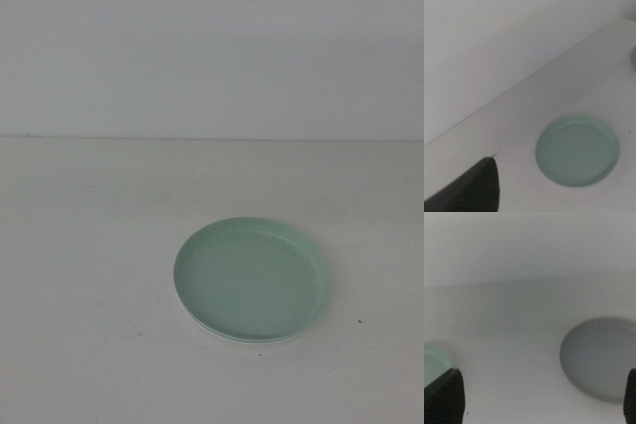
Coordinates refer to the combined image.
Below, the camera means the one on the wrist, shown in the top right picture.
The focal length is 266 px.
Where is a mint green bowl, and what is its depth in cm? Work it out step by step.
Position in the image: (578, 151)
Edge pixels: (549, 178), (605, 123)
Size in the image = sqrt((605 - 549)^2 + (178 - 123)^2) = 78 px
Physical size ≈ 18.0 cm
Distance from the camera = focal length * physical size / size in the image = 266 * 18.0 / 78 = 61.4 cm
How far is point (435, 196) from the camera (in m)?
0.09
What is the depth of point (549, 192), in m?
0.55
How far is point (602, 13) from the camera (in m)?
0.87
